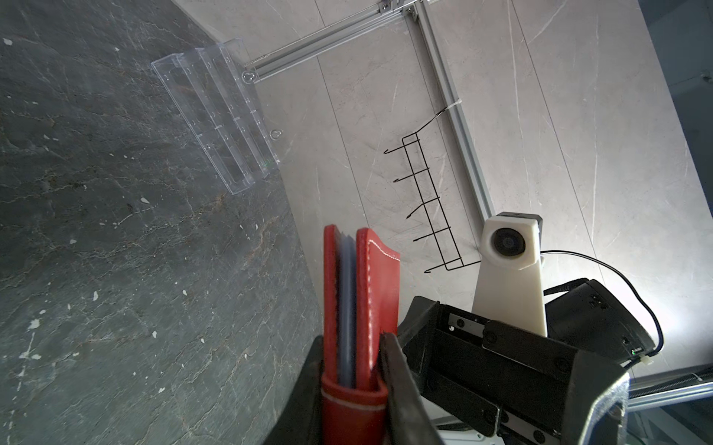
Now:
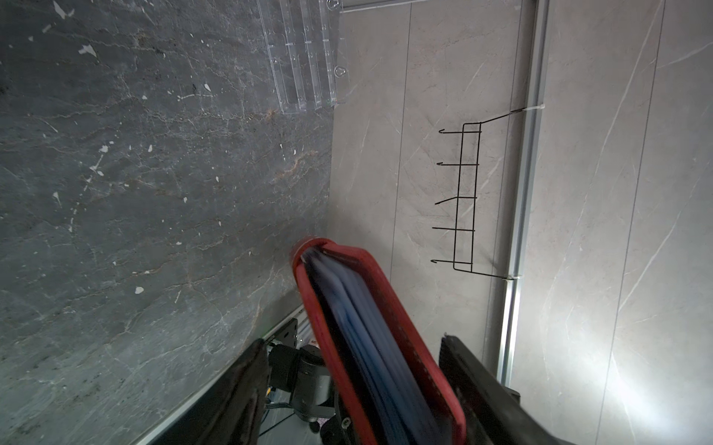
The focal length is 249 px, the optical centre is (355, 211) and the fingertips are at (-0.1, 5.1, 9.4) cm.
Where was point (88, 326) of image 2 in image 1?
out of view
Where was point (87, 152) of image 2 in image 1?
[11, 340]
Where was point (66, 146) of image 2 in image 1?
out of view
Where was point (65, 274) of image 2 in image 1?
out of view
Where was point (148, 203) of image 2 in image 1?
[110, 362]
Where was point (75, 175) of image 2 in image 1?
[2, 376]
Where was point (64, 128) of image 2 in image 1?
out of view
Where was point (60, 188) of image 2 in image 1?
out of view
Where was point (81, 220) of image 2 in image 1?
[23, 431]
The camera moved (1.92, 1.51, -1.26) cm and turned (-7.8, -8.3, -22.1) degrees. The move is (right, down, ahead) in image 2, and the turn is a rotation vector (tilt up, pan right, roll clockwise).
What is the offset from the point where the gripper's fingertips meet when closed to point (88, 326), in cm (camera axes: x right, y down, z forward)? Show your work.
Match in image 1: out of view, so can't triangulate
Estimated depth ≈ 21.7 cm
Right of the camera ≈ -23.3 cm
Down from the camera ≈ 9.5 cm
From the fingertips = (right, down, depth) - fingertips = (-23.3, 9.5, 21.7) - (-0.1, 5.1, 9.4) = (-23.2, 4.4, 12.3) cm
Between the fingers? no
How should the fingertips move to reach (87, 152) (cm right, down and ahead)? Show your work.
Match in image 1: (11, 340)
Lens distortion: small, but non-square pixels can throw off triangulation
Estimated depth ≈ 20.6 cm
Right of the camera ≈ -22.3 cm
Down from the camera ≈ -4.5 cm
From the fingertips = (right, down, depth) - fingertips = (-22.3, -4.5, 20.6) - (-0.1, 5.1, 9.4) = (-22.2, -9.6, 11.2) cm
Between the fingers? no
